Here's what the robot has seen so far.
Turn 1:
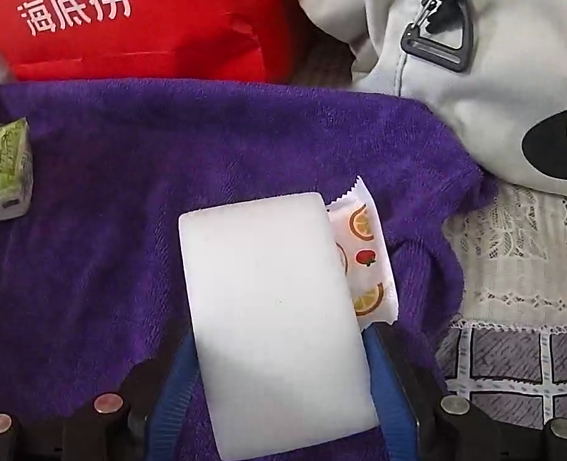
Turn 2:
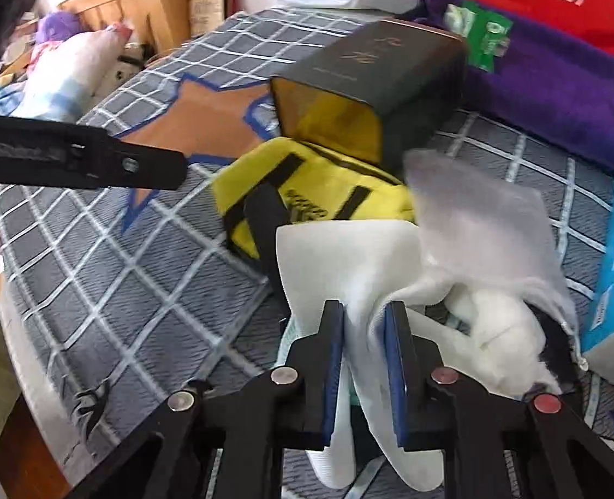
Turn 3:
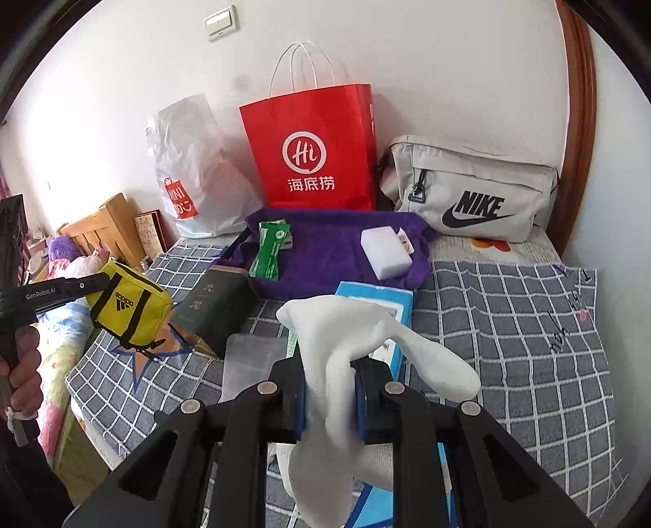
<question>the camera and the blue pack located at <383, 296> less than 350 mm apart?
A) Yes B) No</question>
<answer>A</answer>
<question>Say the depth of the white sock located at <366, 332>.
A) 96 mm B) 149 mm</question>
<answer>A</answer>
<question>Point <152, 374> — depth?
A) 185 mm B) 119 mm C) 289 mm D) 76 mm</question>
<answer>C</answer>
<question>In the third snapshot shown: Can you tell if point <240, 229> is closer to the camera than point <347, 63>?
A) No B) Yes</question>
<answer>A</answer>
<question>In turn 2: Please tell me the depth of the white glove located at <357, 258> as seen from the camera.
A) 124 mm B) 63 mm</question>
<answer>A</answer>
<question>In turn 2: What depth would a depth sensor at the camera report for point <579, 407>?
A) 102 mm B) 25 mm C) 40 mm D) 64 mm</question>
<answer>A</answer>
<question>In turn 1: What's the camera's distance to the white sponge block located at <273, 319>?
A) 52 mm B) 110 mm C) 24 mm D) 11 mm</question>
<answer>B</answer>
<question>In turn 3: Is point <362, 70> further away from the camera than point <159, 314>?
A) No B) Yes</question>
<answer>B</answer>
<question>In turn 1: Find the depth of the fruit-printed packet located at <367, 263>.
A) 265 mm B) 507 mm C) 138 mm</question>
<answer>C</answer>
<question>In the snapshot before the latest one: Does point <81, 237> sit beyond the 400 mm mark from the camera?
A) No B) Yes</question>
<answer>A</answer>
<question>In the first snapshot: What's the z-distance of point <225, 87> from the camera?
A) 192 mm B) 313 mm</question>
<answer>A</answer>
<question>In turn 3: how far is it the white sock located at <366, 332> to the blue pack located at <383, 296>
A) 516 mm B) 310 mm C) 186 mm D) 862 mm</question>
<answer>C</answer>
